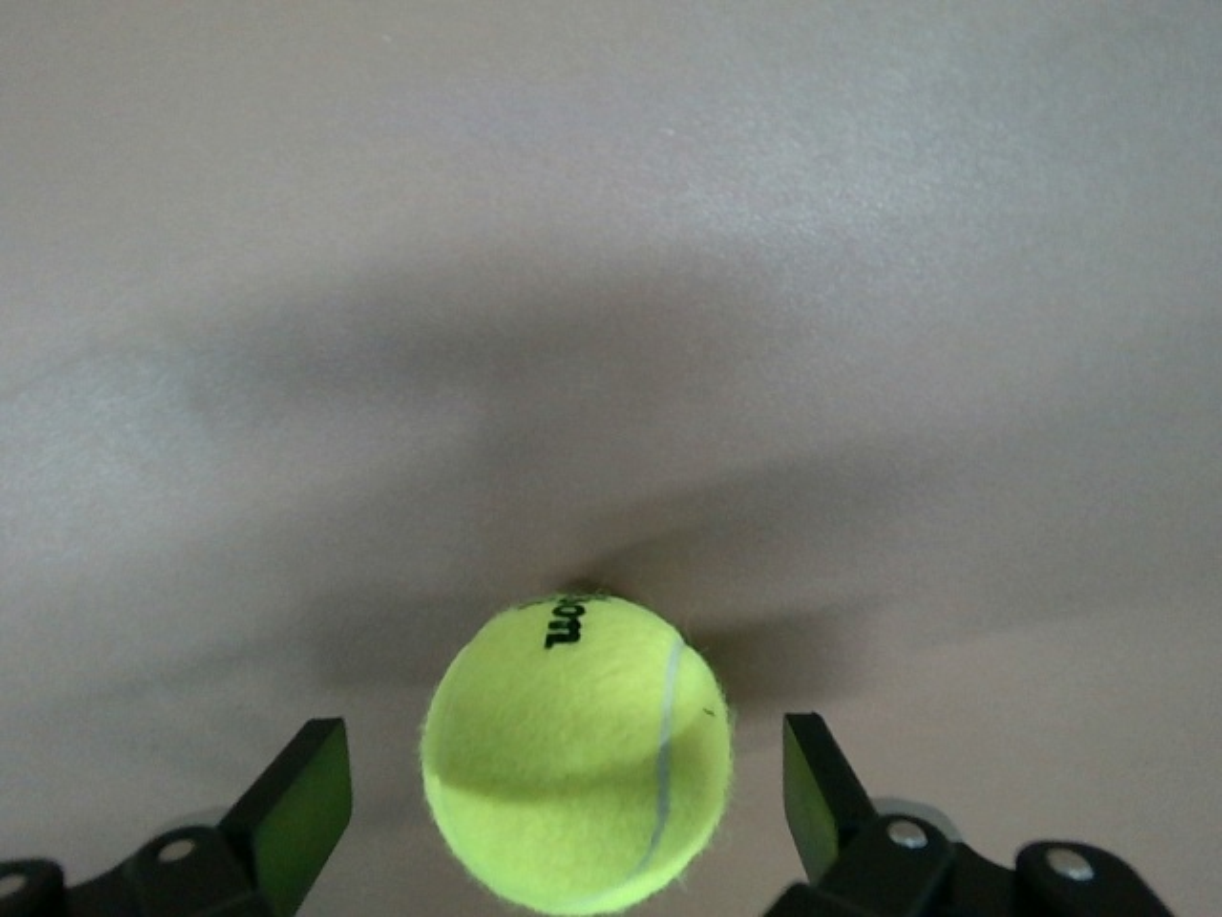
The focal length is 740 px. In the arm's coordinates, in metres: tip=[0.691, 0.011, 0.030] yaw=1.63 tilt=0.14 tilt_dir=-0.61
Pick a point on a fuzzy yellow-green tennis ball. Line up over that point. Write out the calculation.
Fuzzy yellow-green tennis ball: at (577, 751)
Where the gripper would land: (567, 730)
Gap right in the image ≈ 0.004 m
Gap up in the image ≈ 0.008 m (measured parallel to the ground, though from here the point appears below the landing spot)
Image right, in the arm's axes = (cos(yaw), sin(yaw)) = (cos(1.63), sin(1.63)) = (-0.059, 0.998)
Image up, in the arm's axes = (-sin(yaw), cos(yaw)) = (-0.998, -0.059)
Move = gap right * image right + gap up * image up = 0.004 * (-0.059, 0.998) + 0.008 * (-0.998, -0.059) = (-0.008, 0.004) m
Goal = tip + move = (0.691, 0.011) + (-0.008, 0.004) = (0.683, 0.015) m
Length of the move = sqrt((-0.008)^2 + 0.004^2) = 0.009 m
Lined up already (within 0.02 m)? 0.009 < 0.02, so yes
